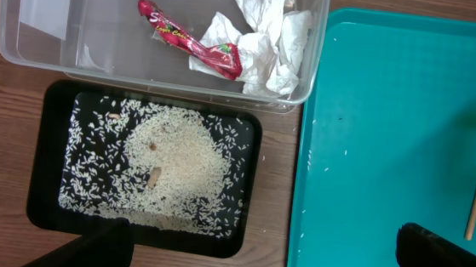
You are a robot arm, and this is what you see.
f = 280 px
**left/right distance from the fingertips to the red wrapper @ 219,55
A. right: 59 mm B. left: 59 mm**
B

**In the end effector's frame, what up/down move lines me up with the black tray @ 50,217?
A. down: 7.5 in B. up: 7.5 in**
A

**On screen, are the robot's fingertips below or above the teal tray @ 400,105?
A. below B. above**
A

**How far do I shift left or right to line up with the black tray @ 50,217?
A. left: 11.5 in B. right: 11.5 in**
A

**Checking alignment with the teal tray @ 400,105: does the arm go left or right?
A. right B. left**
A

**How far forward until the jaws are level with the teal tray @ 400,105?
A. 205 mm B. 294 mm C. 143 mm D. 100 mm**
B

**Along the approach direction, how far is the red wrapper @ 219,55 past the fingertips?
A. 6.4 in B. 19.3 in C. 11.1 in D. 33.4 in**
C

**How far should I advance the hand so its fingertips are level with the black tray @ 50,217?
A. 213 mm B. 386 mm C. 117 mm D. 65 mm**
A

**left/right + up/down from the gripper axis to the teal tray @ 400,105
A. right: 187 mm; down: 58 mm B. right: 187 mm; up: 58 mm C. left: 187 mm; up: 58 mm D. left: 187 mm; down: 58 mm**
A

